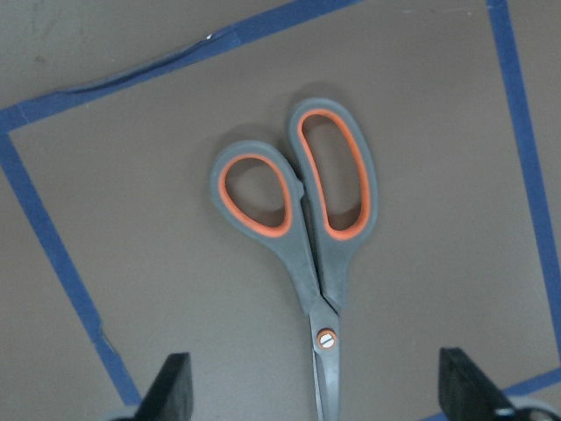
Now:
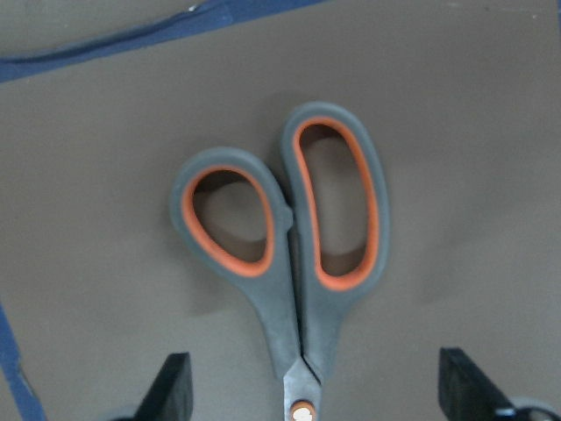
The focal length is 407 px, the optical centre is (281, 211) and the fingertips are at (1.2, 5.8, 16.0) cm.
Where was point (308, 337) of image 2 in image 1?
[324, 278]
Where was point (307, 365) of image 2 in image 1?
[326, 301]
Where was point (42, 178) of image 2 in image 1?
[106, 180]
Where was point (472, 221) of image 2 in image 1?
[440, 176]
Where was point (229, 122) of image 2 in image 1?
[247, 121]
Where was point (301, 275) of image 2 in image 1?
[314, 232]
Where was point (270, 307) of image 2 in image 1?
[293, 258]
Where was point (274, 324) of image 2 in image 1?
[298, 271]
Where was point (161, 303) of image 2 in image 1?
[208, 267]
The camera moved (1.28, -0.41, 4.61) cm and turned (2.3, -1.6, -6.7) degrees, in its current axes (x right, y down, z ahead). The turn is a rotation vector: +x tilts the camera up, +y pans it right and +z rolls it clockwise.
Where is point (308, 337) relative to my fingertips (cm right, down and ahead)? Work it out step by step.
Match in image 1: (324, 278)
Lens distortion: small
Corrected for the turn = (324, 278) rotated by (-2.3, 1.6, 6.7) degrees = (327, 300)
Parallax in y = 300 - 337 = -37 px
Pixels from centre = 300 - 211 = 89 px
Depth = (focal length * move down - pixels from centre * move ahead) / parallax = (407 * (-0.41) - 89 * 4.61) / (-37) = (-166.87 - 410.29) / (-37) = -577.16 / (-37) = 15.6 cm
Right of the camera = (x - centre x) * depth / focal length = (308 - 281) * 15.6 / 407 = 1.0 cm
Down from the camera = (y - centre y) * depth / focal length = (337 - 211) * 15.6 / 407 = 4.8 cm
Offset = (right, down, depth) - fingertips = (1.0, 4.8, 15.6) - (1.2, 5.8, 16.0) = (-0.2, -1.0, -0.4) cm
Between the fingers? maybe
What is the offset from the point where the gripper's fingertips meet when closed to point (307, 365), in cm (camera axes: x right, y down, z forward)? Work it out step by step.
Match in image 1: (326, 301)
Lens distortion: small
Corrected for the turn = (326, 301) rotated by (-2.3, 1.6, 6.7) degrees = (326, 324)
Parallax in y = 324 - 365 = -41 px
Pixels from centre = 324 - 211 = 113 px
Depth = (focal length * move down - pixels from centre * move ahead) / parallax = (407 * (-0.41) - 113 * 4.61) / (-41) = (-166.87 - 520.93) / (-41) = -687.8 / (-41) = 16.8 cm
Right of the camera = (x - centre x) * depth / focal length = (307 - 281) * 16.8 / 407 = 1.1 cm
Down from the camera = (y - centre y) * depth / focal length = (365 - 211) * 16.8 / 407 = 6.4 cm
Offset = (right, down, depth) - fingertips = (1.1, 6.4, 16.8) - (1.2, 5.8, 16.0) = (-0.1, 0.6, 0.8) cm
Between the fingers? maybe
